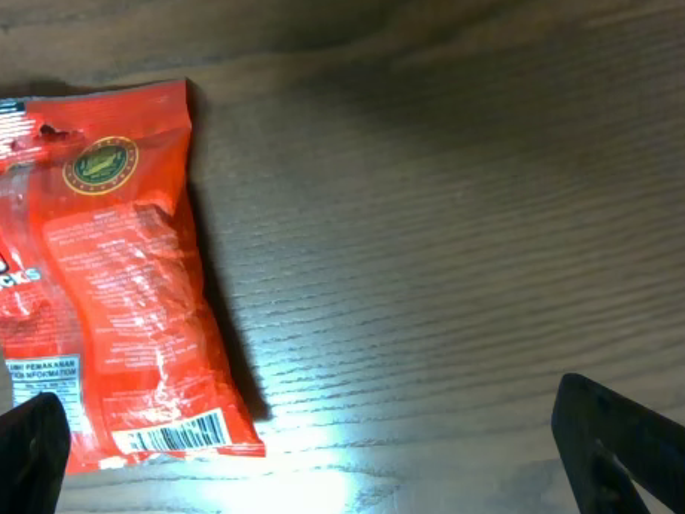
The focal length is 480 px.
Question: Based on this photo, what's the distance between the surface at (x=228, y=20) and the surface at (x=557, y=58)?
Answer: about 5.3 inches

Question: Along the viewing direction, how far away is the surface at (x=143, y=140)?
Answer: about 7.0 inches

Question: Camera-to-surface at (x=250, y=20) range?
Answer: about 7.6 inches

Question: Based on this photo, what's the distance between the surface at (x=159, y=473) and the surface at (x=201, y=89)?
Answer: about 6.9 inches

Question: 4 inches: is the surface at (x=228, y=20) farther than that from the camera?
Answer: yes

